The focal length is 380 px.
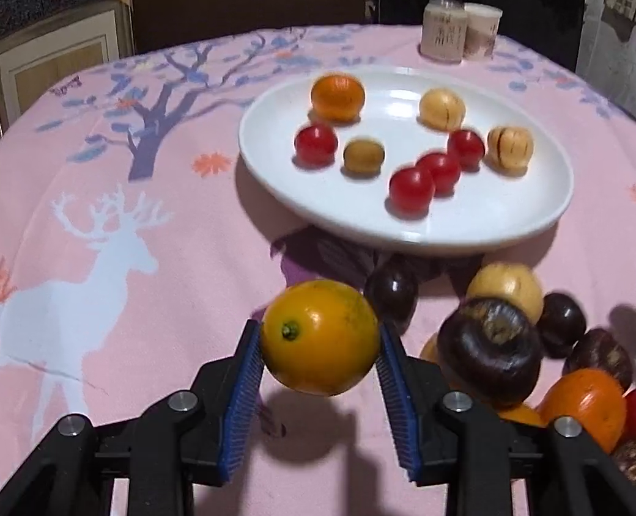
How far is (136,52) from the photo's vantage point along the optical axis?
1.06m

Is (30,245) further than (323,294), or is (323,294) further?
(30,245)

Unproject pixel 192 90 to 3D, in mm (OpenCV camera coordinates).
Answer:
(-149, -196, 394)

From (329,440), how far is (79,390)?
0.13 meters

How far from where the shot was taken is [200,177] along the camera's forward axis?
10.87 inches

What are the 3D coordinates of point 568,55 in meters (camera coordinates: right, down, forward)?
(1.160, -0.915, 1.259)

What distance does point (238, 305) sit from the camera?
200mm

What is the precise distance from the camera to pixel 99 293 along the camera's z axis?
200 mm

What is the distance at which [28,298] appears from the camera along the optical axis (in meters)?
0.19

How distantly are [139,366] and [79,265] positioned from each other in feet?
0.31

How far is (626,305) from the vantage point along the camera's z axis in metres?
0.19

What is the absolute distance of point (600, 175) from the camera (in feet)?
0.93

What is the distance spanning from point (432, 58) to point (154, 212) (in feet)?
1.46

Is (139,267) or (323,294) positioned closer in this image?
(323,294)

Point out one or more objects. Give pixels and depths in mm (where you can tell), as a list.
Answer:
- orange fruit (320, 337): 101 mm
- white plate (447, 234)

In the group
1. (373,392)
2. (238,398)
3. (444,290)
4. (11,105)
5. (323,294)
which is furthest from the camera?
(11,105)

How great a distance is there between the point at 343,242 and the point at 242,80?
0.994ft

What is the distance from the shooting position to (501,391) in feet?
0.39
